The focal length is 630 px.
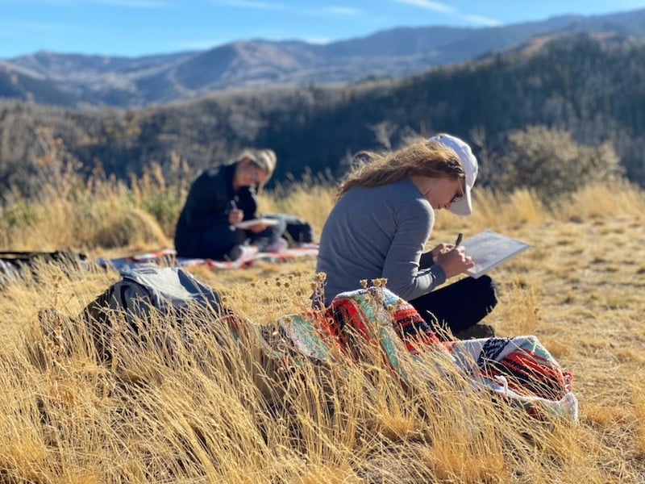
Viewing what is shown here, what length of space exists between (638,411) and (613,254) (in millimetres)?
3199

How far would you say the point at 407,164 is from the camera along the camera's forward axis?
7.95ft

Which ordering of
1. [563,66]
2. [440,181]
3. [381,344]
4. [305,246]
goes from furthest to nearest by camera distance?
[563,66], [305,246], [440,181], [381,344]

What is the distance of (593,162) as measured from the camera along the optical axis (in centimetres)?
1023

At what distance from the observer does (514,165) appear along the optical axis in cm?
951

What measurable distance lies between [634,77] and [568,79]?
4.09 metres

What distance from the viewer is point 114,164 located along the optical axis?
1699 inches

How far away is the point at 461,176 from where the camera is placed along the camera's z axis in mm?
2533

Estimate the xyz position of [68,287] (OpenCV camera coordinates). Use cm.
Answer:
(-132, 24, 325)

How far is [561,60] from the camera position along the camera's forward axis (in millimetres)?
45781

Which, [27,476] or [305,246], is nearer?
[27,476]

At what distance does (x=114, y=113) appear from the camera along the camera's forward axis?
5791 centimetres

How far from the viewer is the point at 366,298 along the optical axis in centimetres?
210

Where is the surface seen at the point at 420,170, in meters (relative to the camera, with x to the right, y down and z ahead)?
(0.38, -0.28, 2.45)

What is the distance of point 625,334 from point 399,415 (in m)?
1.66

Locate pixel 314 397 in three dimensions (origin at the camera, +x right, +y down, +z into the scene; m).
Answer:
(-0.03, 0.51, 2.04)

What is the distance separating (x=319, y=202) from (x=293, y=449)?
547cm

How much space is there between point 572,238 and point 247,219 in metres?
2.89

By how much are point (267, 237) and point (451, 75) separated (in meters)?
50.6

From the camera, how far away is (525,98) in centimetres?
4416

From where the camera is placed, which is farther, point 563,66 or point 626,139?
point 563,66

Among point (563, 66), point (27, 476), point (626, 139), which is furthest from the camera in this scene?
point (563, 66)

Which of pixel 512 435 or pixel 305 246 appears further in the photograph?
pixel 305 246
